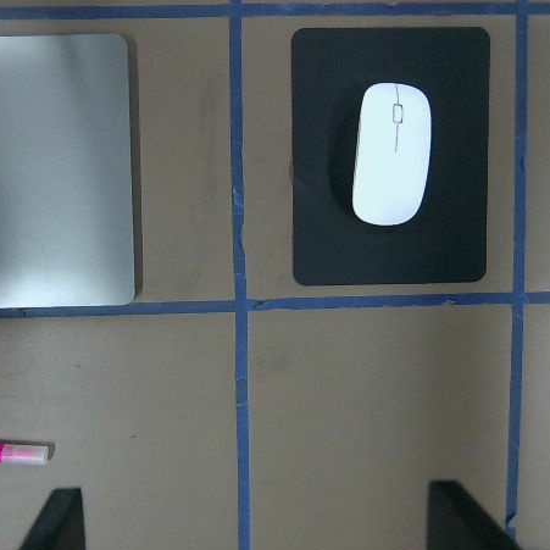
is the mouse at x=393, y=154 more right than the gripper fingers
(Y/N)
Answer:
Y
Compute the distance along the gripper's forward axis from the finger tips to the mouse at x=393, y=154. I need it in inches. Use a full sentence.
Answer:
Looking down the gripper's axis, the fingertips are behind the mouse at x=393, y=154 by 12.0 in.
